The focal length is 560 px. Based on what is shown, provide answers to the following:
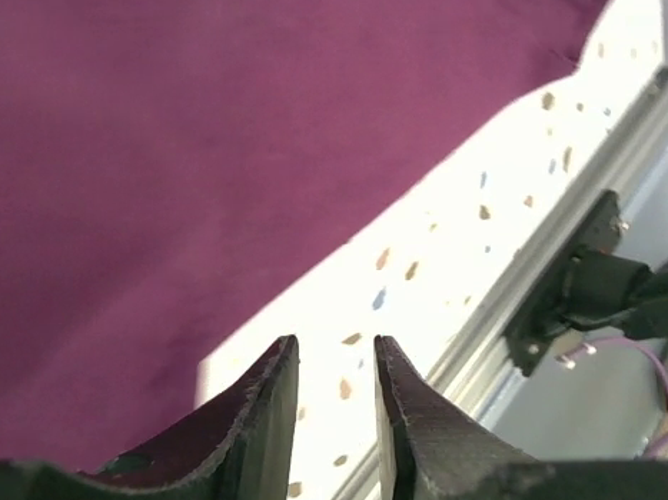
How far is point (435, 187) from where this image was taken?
35.9 cm

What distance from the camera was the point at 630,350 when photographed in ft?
2.273

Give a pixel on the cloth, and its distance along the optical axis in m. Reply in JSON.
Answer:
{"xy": [188, 116], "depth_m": 0.194}

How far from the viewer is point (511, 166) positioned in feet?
1.358

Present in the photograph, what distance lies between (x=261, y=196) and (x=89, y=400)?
0.095m

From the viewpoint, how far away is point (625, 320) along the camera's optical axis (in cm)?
44.3

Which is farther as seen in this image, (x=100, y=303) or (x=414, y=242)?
(x=414, y=242)

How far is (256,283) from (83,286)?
0.217 feet

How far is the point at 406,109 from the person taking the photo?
0.265m

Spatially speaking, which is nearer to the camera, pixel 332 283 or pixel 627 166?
pixel 332 283

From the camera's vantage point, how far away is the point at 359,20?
23.7 cm

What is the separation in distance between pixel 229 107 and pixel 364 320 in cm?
17.6

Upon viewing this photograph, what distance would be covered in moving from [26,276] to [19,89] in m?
0.052

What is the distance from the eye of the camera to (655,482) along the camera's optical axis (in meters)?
0.032

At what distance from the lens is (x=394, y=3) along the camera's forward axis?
0.807ft

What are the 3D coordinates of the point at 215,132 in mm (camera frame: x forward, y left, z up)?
(204, 43, 43)

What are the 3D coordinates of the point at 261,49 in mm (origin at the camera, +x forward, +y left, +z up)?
(212, 27, 76)

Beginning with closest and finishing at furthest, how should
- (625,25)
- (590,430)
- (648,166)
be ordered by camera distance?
(625,25) → (648,166) → (590,430)
